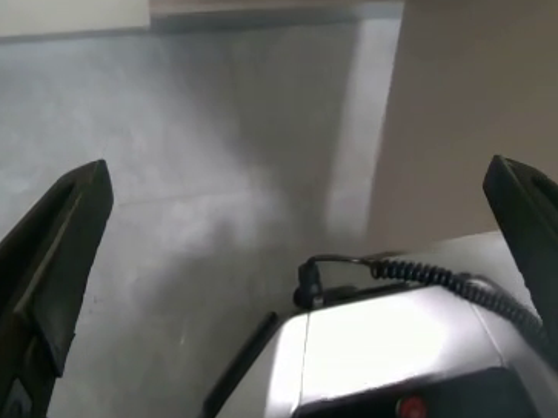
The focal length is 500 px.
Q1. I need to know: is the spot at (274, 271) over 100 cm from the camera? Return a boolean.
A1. false

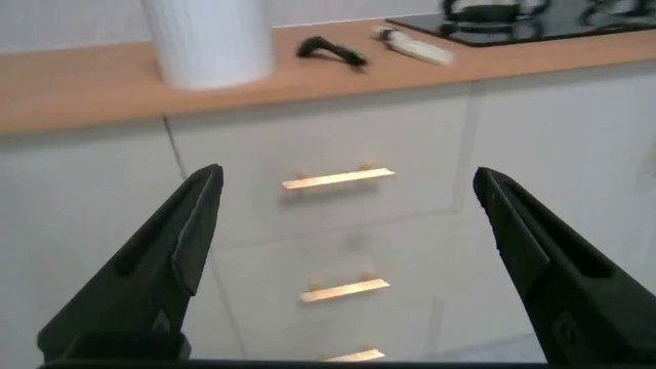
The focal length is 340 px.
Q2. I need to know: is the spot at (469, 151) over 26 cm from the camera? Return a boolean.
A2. true

